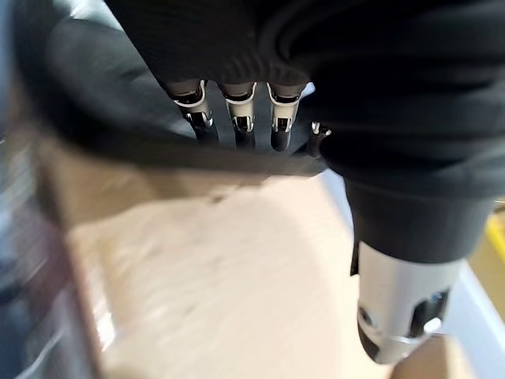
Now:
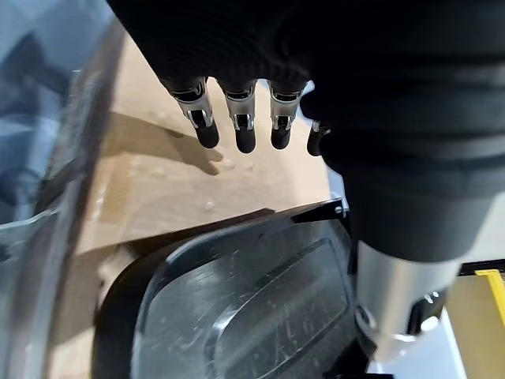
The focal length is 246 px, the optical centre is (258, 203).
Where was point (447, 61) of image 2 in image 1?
on the gripper
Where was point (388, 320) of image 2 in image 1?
on the gripper
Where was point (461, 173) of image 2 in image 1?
on the gripper
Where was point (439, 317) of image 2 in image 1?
on the gripper
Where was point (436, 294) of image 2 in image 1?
on the gripper
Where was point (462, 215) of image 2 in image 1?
on the gripper
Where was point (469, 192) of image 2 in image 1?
on the gripper
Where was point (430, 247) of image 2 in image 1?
on the gripper
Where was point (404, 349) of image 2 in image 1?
on the gripper
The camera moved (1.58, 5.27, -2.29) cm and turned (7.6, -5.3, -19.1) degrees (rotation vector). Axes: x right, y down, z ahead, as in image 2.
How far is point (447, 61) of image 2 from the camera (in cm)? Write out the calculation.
In image 1: it moves with the camera, so can't triangulate
Estimated depth ~ 4.2 cm
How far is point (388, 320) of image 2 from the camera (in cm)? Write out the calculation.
In image 1: it moves with the camera, so can't triangulate
Estimated depth ~ 7.5 cm
